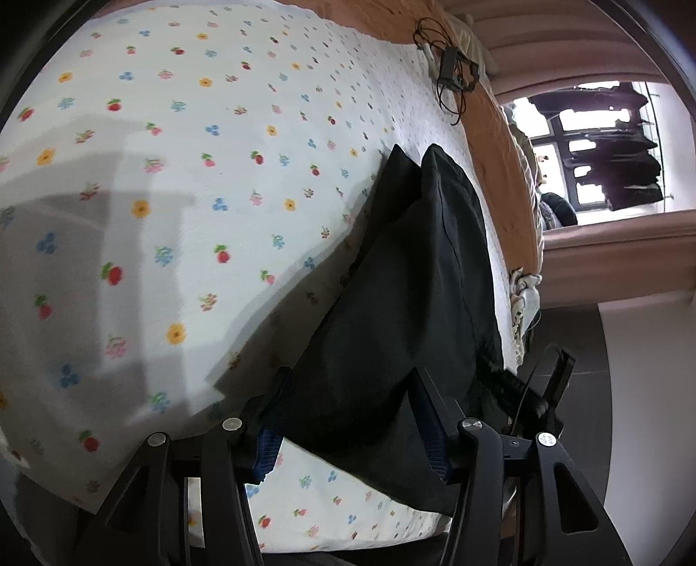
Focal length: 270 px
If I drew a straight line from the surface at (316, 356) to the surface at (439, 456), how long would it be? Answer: 6.1 centimetres.
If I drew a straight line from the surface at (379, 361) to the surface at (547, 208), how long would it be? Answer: 219.3 centimetres.
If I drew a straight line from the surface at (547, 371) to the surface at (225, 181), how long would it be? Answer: 205.2 centimetres.
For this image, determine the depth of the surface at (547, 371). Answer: 147.1 centimetres.
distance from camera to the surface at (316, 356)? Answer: 10.8 centimetres.
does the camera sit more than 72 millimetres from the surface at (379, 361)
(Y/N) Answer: Y.
